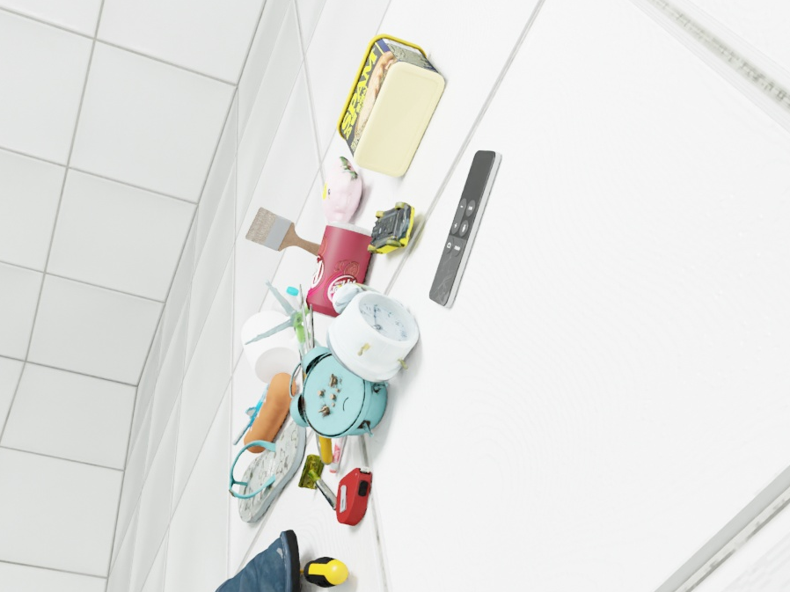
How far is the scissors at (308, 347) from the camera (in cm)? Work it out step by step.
Edge pixels: (303, 302), (327, 466)
Actual size parallel to the image plane ≈ 19.9 cm
Size in pixels = √((327 − 303)² + (466 − 302)²) = 166 px
Focal length ≈ 810 px
Depth = focal length × actual size / size in pixels = 810 × 19.9 / 166 = 97.1 cm
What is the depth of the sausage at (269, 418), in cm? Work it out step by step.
Edge pixels: (290, 374), (252, 453)
Actual size parallel to the image plane ≈ 12.9 cm
Size in pixels = √((290 − 252)² + (453 − 374)²) = 88 px
Depth = focal length × actual size / size in pixels = 810 × 12.9 / 88 = 118.7 cm
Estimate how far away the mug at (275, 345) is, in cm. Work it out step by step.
Edge pixels: (261, 311), (287, 373)
Actual size parallel to the image plane ≈ 9.9 cm
Size in pixels = √((287 − 261)² + (373 − 311)²) = 67 px
Depth = focal length × actual size / size in pixels = 810 × 9.9 / 67 = 119.7 cm
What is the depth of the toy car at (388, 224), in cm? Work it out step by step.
Edge pixels: (395, 203), (395, 250)
Actual size parallel to the image plane ≈ 5.1 cm
Size in pixels = 250 − 203 = 47 px
Depth = focal length × actual size / size in pixels = 810 × 5.1 / 47 = 87.9 cm
